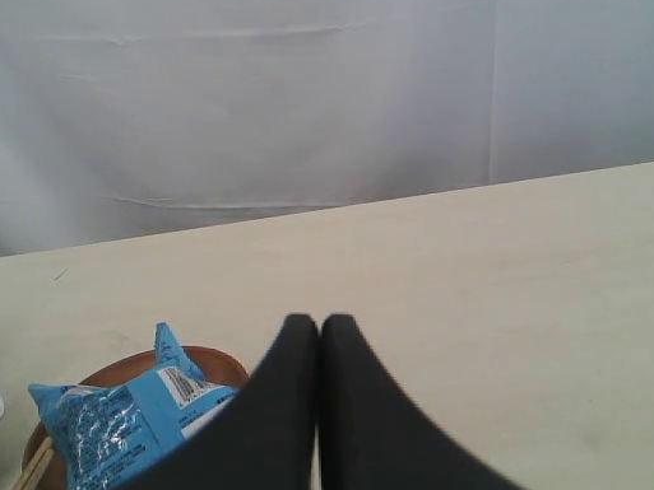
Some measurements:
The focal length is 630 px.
Report the depth value at the surface at [491, 71].
[A] 86 centimetres [B] 60 centimetres
[A] 86 centimetres
Report the depth value at the surface at [221, 438].
[A] 4 centimetres [B] 2 centimetres [C] 13 centimetres [D] 7 centimetres
[D] 7 centimetres
Report the depth value at the surface at [495, 116].
[A] 89 centimetres [B] 151 centimetres
[A] 89 centimetres
